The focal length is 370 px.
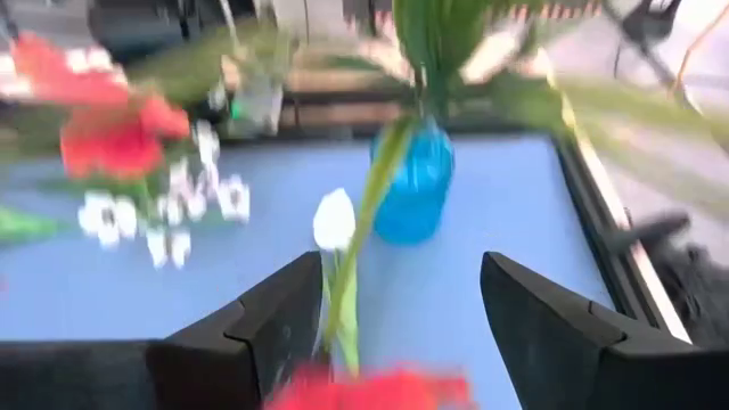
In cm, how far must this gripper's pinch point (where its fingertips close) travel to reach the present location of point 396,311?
18.9

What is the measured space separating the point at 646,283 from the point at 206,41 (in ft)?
1.339

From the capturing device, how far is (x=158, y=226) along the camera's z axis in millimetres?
315

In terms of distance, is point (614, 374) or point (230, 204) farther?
point (230, 204)

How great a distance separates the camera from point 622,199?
1.056 ft

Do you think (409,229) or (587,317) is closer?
(587,317)

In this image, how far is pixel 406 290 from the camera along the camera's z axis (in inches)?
11.64

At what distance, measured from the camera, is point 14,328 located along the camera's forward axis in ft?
0.930

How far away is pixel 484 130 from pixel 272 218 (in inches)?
9.27

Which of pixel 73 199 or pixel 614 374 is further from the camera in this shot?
pixel 73 199

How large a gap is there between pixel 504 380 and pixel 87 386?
276 millimetres

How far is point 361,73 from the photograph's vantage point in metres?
0.434

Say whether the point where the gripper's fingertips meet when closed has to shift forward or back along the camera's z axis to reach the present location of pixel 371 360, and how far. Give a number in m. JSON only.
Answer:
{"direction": "forward", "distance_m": 0.158}

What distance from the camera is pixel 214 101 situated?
14.39 inches

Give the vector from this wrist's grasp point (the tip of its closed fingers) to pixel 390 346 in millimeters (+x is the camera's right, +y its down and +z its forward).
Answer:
(5, 86, 163)

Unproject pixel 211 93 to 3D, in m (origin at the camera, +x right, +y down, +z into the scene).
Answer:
(-0.156, -0.111, 0.360)

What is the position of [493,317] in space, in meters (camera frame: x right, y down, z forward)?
(0.032, 0.029, 0.095)

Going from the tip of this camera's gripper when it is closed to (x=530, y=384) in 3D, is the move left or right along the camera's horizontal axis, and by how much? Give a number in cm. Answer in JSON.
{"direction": "right", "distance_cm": 2.4}

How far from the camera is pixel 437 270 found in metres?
0.304

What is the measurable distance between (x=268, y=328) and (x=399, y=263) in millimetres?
251

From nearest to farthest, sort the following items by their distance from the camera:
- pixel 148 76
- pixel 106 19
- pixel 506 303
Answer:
pixel 506 303, pixel 106 19, pixel 148 76

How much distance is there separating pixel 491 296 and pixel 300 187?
0.279 m

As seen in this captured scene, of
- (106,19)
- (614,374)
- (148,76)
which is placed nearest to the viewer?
(614,374)

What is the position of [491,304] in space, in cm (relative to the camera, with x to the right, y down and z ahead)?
(3.2, 2.6, 9.7)

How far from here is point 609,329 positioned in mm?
63

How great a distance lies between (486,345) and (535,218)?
12.6cm

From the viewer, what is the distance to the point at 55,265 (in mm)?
312
